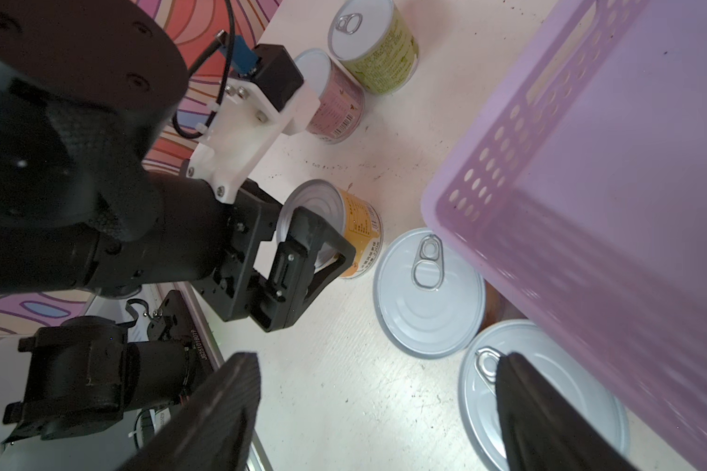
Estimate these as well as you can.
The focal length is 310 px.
[request] What side-to-side motion aligns the claw with the basket at 636,190 in cm? Format: JSON Use signs: + is right.
[reply] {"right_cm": 17.0}
[request] Is the basket at 636,190 still farther away than 6 cm along the line the tool tip is pointing? Format: JSON
[reply] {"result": true}
